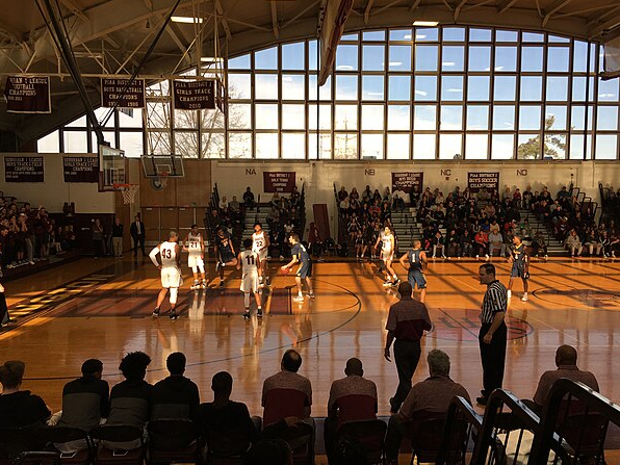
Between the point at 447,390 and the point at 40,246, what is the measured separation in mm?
19006

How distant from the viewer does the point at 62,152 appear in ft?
86.0

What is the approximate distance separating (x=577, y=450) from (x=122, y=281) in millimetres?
15952

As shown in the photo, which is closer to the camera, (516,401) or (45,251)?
(516,401)

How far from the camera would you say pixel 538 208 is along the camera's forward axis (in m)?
26.6

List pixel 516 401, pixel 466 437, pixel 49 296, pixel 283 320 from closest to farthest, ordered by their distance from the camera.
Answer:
pixel 516 401 → pixel 466 437 → pixel 283 320 → pixel 49 296

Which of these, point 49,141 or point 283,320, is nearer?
point 283,320

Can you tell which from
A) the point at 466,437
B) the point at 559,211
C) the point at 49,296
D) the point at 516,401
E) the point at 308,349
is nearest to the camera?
the point at 516,401

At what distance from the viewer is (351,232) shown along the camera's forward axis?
2411 cm

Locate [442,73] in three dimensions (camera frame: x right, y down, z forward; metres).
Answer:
(6.54, -7.85, 27.97)

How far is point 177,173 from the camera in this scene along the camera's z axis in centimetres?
2585

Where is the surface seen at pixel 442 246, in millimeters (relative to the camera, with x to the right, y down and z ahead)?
(5528, 564, 23635)

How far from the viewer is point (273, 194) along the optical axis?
27.9 m

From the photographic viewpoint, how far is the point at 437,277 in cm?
1783

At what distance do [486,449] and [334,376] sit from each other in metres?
5.36

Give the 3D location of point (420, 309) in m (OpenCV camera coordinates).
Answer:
(1.33, 0.93, 6.83)

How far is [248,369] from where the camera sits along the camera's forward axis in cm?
839

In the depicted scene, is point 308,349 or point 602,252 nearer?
point 308,349

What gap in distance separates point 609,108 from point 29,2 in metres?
26.0

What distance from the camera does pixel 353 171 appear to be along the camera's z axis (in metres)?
28.0

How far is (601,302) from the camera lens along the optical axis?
45.1 feet

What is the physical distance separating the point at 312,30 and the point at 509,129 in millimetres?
10851

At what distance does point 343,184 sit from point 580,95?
12659 mm
